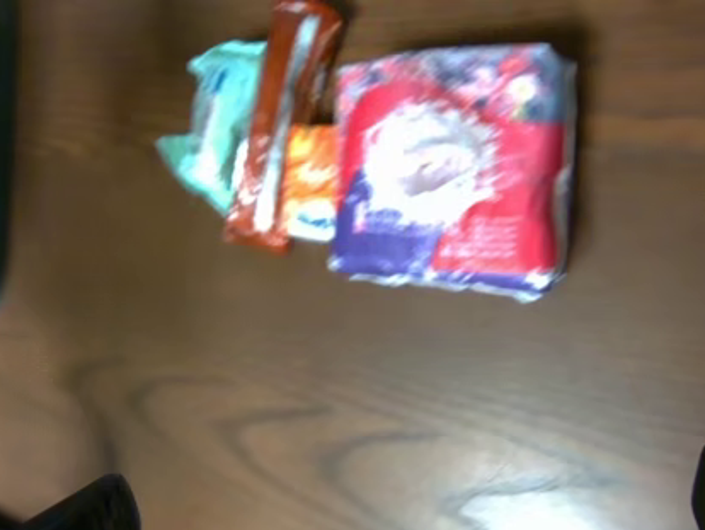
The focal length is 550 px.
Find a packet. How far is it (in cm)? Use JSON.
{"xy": [455, 113], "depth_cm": 27.7}
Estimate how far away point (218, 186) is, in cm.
39.6
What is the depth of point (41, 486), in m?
0.56
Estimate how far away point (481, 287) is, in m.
0.30
